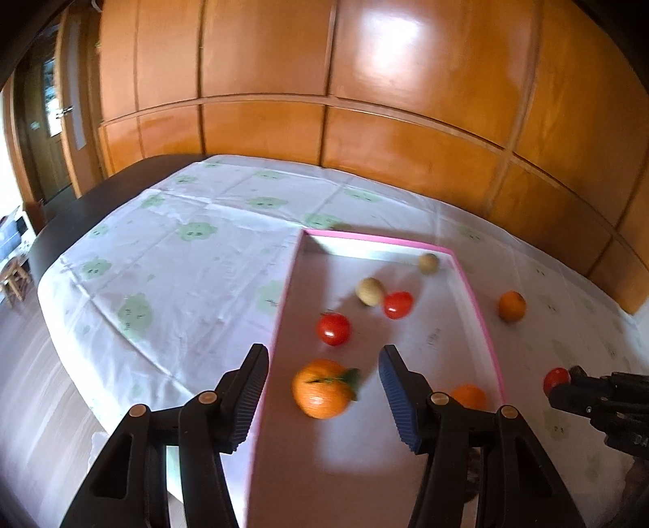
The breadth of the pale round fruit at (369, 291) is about 0.03 m.
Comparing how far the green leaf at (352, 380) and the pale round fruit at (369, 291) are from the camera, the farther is the pale round fruit.
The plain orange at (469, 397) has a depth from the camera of 0.15 m.
